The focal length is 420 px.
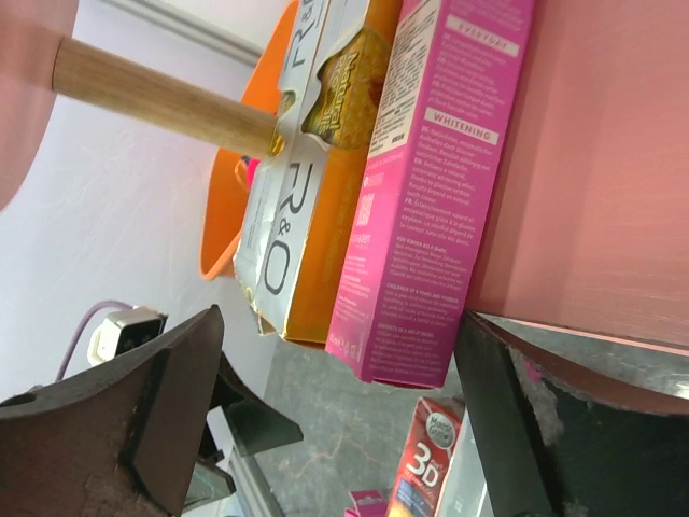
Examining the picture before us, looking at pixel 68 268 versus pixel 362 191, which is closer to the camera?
pixel 362 191

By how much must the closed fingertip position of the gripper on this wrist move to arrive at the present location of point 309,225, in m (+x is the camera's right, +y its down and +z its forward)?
(-0.012, -0.035, 0.025)

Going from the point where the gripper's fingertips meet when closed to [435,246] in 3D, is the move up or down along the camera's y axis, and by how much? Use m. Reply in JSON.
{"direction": "up", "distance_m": 0.025}

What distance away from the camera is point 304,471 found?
0.60m

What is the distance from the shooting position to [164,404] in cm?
9.9

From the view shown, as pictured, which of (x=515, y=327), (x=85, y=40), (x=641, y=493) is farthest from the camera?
(x=85, y=40)

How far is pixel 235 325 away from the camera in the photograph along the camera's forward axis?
2.684 feet

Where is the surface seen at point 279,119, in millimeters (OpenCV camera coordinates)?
(-36, -80, 239)

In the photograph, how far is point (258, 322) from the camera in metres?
0.23

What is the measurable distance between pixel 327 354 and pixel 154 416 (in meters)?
0.52

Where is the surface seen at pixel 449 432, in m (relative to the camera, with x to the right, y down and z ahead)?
(0.086, 0.140, 0.338)

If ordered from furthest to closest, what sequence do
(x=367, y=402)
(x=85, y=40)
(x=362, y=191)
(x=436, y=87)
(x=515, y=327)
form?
1. (x=85, y=40)
2. (x=367, y=402)
3. (x=515, y=327)
4. (x=362, y=191)
5. (x=436, y=87)

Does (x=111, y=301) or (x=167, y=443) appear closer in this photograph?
(x=167, y=443)

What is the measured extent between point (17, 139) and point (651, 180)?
0.23 metres

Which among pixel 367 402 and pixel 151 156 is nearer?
pixel 367 402

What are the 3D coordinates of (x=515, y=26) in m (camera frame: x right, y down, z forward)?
(0.056, -0.076, 0.135)

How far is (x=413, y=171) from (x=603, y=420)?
8.8 centimetres

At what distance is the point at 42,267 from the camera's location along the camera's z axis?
655 mm

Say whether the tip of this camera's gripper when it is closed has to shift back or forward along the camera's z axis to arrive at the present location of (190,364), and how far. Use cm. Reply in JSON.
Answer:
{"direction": "back", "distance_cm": 3.3}

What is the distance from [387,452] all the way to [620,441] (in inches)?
17.15

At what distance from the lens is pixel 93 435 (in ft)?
0.23

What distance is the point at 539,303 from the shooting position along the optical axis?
12.2 centimetres

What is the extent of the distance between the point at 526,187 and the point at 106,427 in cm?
12.7

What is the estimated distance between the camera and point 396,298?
0.440 feet

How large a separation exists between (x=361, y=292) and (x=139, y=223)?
675 mm

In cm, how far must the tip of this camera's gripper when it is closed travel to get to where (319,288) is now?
3.1

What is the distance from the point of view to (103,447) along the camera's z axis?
0.242ft
